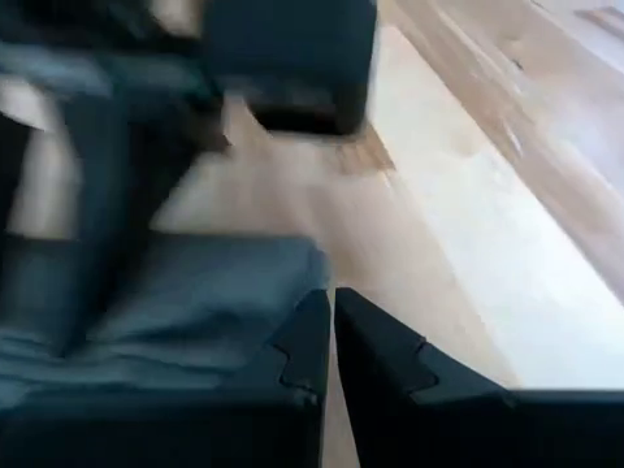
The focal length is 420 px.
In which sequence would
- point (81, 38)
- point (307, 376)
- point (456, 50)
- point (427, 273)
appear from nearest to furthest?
point (307, 376)
point (81, 38)
point (427, 273)
point (456, 50)

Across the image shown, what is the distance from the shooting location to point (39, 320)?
142mm

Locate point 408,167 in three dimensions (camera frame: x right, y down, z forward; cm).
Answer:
(4.4, -3.1, 19.7)

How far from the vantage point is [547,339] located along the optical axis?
14.1cm

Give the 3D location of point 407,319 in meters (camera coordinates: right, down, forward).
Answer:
(0.033, 0.030, 0.147)

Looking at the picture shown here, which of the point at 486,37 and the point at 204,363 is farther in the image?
the point at 486,37

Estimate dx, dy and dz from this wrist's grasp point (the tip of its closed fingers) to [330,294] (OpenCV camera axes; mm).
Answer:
(0, 2, 42)

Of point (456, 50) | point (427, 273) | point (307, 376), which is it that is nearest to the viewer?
point (307, 376)

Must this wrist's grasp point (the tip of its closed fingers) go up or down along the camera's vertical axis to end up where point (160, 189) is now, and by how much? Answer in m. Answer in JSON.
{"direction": "up", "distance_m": 0.035}

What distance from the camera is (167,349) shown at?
0.143 m

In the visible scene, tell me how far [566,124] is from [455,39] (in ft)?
0.317

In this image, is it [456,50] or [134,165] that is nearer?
[134,165]

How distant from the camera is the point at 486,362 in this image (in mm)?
137

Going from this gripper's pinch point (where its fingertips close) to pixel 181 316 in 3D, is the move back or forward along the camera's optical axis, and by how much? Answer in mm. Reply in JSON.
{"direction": "forward", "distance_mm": 39}

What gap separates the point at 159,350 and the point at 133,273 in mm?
28

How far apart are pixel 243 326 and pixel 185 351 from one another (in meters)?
0.021

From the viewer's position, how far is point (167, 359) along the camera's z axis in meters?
0.141

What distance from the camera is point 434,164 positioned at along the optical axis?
0.197 m

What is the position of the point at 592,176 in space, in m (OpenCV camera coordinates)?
(0.124, -0.026, 0.190)

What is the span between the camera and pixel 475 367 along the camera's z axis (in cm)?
13.5

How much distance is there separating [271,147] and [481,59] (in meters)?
0.146

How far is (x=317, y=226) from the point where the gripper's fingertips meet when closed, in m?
0.069

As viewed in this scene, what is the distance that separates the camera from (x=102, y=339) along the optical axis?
0.142m

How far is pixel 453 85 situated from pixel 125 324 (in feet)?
0.680

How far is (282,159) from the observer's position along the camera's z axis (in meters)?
0.201

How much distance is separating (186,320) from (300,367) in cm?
9.5
